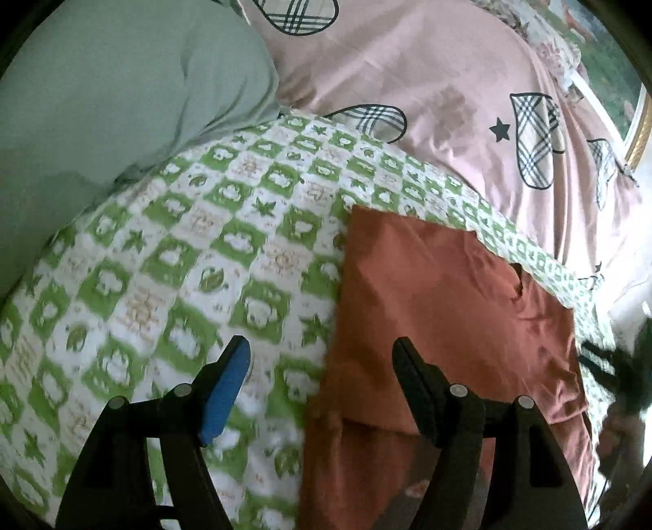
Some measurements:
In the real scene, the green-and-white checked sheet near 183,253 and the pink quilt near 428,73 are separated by 414 millimetres, point to point.
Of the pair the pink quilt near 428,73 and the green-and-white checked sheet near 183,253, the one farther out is the pink quilt.
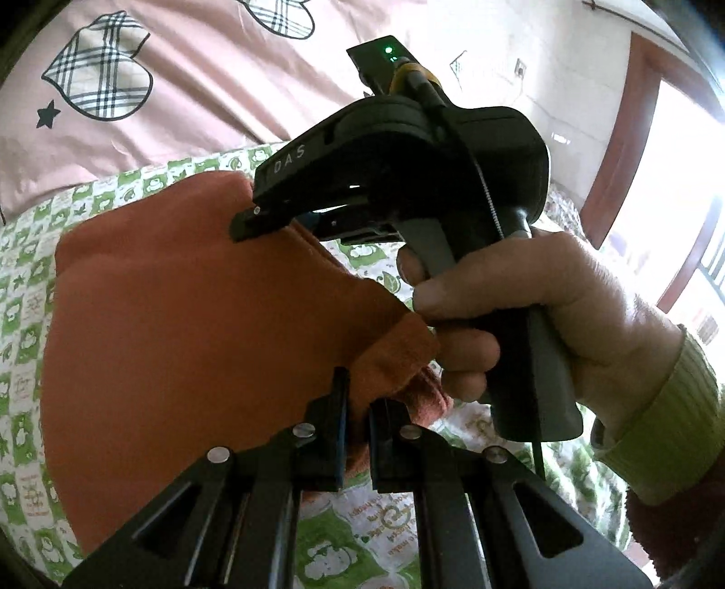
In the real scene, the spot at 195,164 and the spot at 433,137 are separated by 384 millimetres, point to point.
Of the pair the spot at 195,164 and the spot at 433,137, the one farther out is the spot at 195,164.
